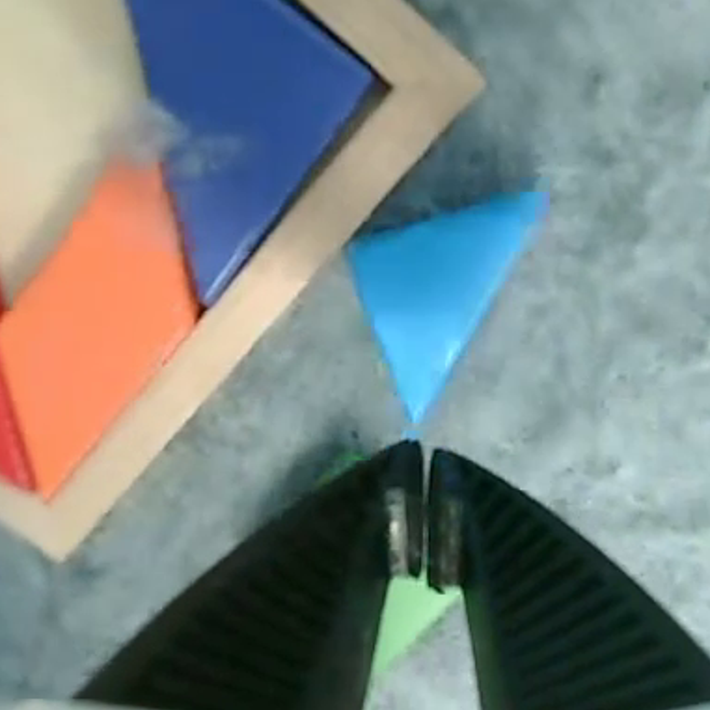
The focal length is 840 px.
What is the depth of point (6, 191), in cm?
14.0
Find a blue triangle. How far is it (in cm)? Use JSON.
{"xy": [429, 278], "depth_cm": 13.8}
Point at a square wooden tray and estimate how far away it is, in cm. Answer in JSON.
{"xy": [36, 49], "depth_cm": 13.2}
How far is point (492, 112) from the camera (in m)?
0.138
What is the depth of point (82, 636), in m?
0.177
